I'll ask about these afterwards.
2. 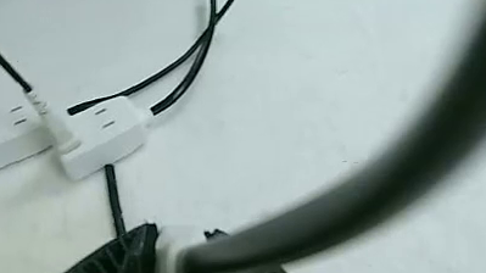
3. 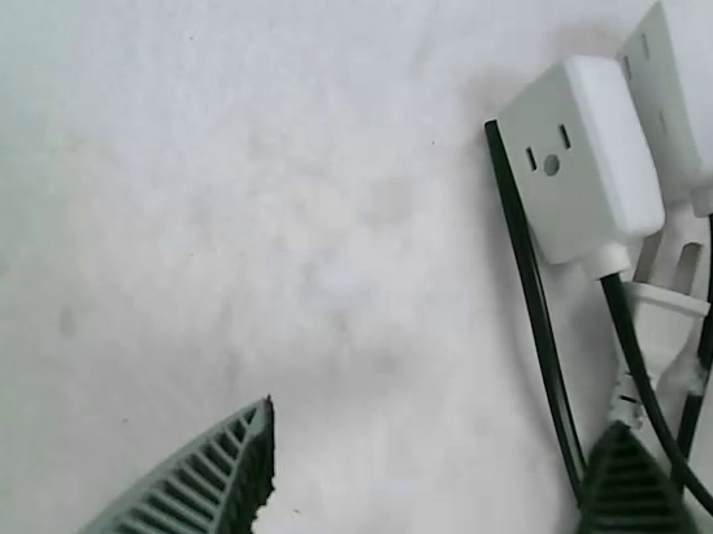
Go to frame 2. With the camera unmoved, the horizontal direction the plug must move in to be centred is right.
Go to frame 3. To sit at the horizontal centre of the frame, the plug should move left.
